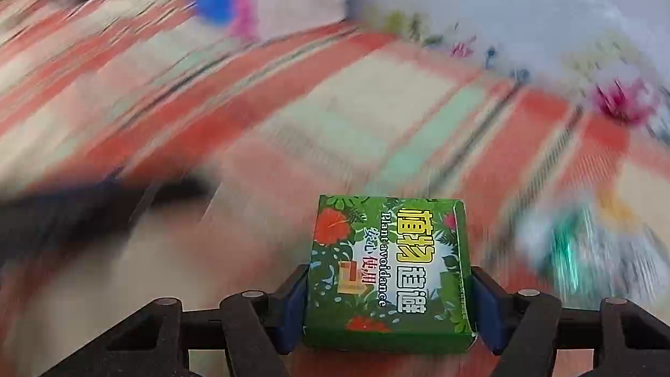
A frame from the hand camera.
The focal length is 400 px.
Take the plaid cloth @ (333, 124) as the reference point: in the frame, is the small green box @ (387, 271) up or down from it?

Down

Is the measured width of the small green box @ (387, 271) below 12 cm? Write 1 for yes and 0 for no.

1

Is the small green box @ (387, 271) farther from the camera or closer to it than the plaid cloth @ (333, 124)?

Closer

